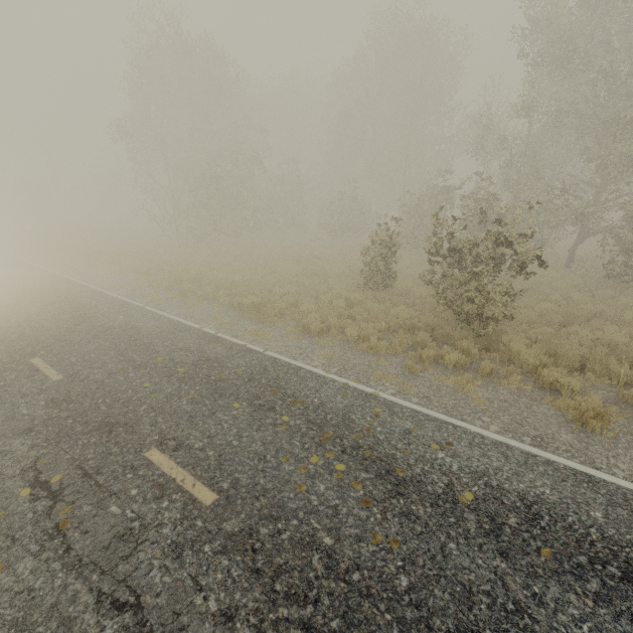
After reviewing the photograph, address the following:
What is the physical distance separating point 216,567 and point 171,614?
52 cm

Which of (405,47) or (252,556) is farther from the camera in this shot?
(405,47)

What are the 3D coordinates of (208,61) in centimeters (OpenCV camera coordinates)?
(-758, -1793, 2271)

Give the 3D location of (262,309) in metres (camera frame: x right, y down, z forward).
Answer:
(-1.77, -0.23, 10.53)

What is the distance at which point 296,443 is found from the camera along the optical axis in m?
5.18

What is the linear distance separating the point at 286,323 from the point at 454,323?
5.40 metres

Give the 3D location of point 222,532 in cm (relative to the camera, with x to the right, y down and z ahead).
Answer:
(-111, 256, 381)

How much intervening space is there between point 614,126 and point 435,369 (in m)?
12.3

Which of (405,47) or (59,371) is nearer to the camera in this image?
(59,371)

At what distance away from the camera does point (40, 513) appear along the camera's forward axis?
4.03m

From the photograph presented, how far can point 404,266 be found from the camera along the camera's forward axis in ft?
57.0

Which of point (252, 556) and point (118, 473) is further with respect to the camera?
point (118, 473)

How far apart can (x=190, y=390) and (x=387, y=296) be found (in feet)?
25.9

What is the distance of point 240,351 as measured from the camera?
8222mm

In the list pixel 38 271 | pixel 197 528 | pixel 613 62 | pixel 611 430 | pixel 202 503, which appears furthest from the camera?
pixel 38 271

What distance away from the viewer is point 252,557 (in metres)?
3.56

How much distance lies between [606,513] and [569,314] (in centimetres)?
848

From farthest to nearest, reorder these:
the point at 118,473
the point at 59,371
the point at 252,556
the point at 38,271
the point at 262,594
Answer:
the point at 38,271
the point at 59,371
the point at 118,473
the point at 252,556
the point at 262,594

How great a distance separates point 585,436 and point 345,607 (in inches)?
208

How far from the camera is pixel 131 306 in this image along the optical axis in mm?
11281

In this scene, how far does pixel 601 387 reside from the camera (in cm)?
722

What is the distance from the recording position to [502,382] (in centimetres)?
721

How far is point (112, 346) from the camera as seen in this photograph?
8.23 metres
